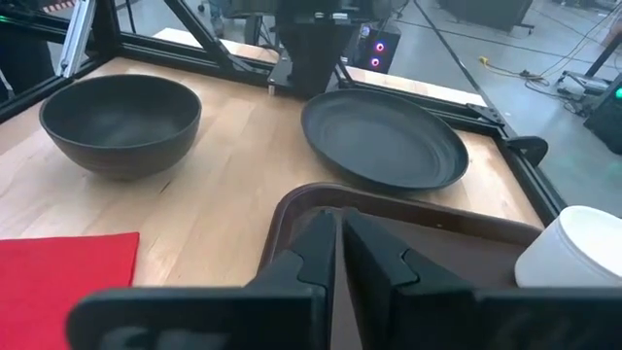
[request] Figure out whether the spot at (x=234, y=72) or the spot at (x=394, y=280) is nearer the camera.
[reply] the spot at (x=394, y=280)
[request] What's the camera depth reading for the spot at (x=514, y=48) in centimeters? No need to be exact. Write numbers in words.
[reply] four hundred thirty-nine centimetres
[request] Work out how far the spot at (x=117, y=187) is from the camera's viewpoint. [centimeters] No need to be exact. Write numbers in words.
[reply] thirty-four centimetres
[request] the spot at (x=606, y=23) vs the spot at (x=365, y=45), which is further away
[reply] the spot at (x=606, y=23)
[request] Please report the distance between the lens and the spot at (x=57, y=99). [centimeters] No need to be exact. Write numbers in words.
[reply] thirty-two centimetres
[request] What is the direct line distance between the spot at (x=234, y=72) and the spot at (x=117, y=187) in centimeters? No need to be exact. Write numbers in words.
[reply] thirty-one centimetres
